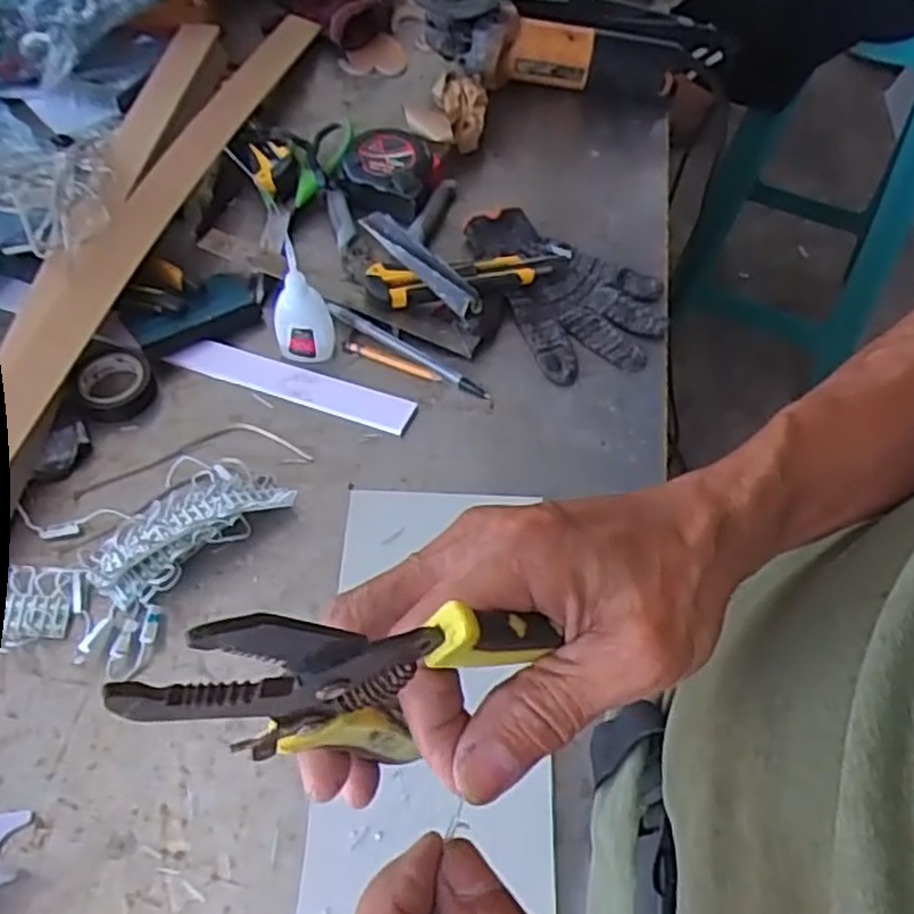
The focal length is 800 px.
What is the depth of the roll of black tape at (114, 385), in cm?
61.6
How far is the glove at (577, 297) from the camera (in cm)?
69.0
